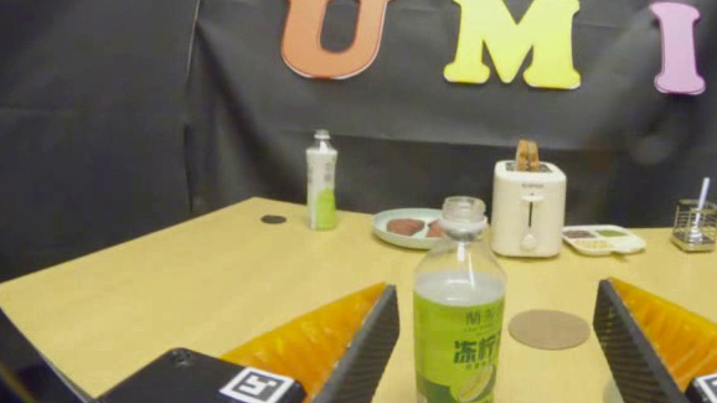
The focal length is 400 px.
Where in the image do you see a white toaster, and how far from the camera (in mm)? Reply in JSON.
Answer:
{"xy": [529, 210], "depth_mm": 607}

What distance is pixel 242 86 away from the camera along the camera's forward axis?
970 mm

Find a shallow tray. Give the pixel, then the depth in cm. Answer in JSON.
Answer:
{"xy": [603, 241], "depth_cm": 65.0}

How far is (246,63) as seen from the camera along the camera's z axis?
965 millimetres

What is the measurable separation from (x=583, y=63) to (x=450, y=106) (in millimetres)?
356

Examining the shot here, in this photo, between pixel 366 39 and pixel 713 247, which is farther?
pixel 366 39

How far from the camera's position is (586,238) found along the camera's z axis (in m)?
0.668

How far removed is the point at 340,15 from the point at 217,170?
0.569 meters

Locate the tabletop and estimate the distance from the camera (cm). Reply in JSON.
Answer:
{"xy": [192, 285], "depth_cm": 47.9}

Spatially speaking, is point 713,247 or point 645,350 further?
point 713,247

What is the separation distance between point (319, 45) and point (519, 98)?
1.734ft

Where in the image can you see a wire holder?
(694, 225)

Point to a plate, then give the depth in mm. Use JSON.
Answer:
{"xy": [385, 234], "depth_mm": 714}

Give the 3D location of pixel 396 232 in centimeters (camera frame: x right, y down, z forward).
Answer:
(6.6, 6.4, 72.8)

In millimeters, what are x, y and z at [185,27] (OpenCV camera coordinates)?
(-517, -478, 917)

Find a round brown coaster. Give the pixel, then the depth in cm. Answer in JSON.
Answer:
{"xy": [550, 329], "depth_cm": 38.7}

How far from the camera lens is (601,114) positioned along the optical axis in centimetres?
80.6

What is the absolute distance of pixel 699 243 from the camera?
21.85 inches

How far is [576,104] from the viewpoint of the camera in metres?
0.820

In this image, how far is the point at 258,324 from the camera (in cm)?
40.7

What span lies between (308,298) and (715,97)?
110.4 centimetres

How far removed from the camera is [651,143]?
78.5cm

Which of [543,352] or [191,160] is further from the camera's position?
[191,160]
